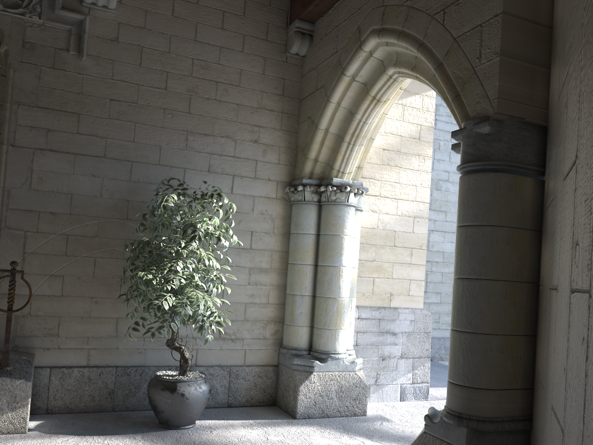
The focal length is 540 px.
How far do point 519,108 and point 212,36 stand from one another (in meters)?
2.46

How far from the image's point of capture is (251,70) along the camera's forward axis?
4194 millimetres

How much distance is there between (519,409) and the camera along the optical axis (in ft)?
7.63

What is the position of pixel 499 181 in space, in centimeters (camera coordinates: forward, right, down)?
(236, 87, -18)

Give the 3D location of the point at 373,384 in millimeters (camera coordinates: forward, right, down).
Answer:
(4442, 638, 1341)

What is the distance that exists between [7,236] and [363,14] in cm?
267

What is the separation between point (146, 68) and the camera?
152 inches

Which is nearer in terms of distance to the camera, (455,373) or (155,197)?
(455,373)

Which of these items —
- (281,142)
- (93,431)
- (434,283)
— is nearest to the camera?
(93,431)

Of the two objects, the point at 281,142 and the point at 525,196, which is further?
the point at 281,142

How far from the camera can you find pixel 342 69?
374 centimetres

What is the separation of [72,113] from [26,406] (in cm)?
187

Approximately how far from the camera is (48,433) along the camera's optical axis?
10.1 ft

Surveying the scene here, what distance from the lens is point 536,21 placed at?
2.48 metres

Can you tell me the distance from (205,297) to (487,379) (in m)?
1.82

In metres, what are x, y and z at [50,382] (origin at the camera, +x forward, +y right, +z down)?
(3.47, -1.60, 1.04)

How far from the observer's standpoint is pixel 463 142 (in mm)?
2488

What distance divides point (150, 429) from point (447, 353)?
4.87m

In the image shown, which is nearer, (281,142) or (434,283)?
(281,142)

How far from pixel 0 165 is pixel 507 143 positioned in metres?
2.99

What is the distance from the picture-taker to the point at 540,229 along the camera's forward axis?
2427 mm

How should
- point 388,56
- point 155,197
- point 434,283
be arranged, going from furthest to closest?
point 434,283, point 155,197, point 388,56

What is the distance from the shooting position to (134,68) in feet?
12.6
